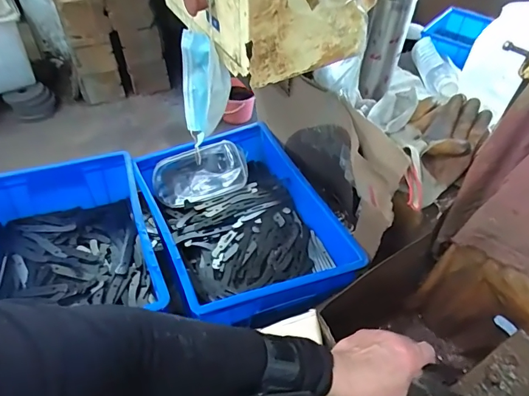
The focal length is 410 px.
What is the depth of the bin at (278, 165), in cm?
79.0
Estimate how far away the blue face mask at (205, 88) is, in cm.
62.2
